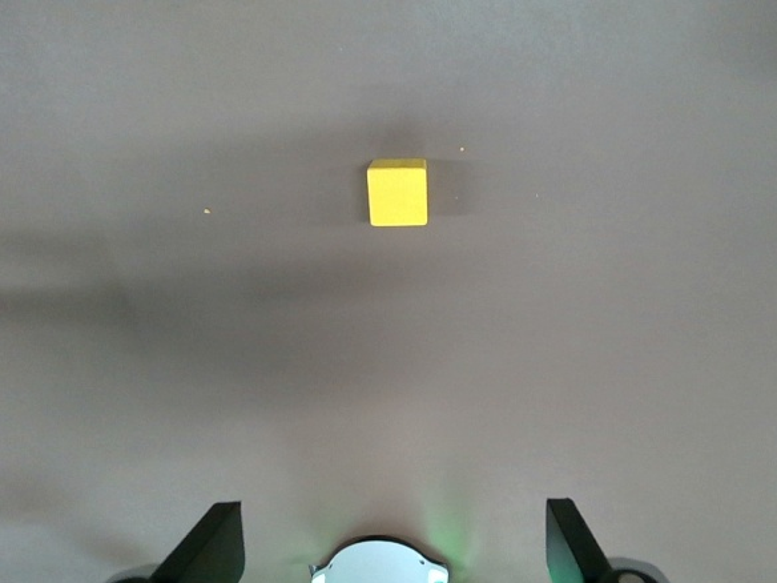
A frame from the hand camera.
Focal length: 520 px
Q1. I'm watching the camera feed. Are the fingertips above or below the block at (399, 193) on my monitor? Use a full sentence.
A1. In the 2D image, the fingertips are below the block at (399, 193).

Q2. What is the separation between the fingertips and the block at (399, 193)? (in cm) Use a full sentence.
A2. The distance separating the block at (399, 193) from the fingertips is 32.0 cm.

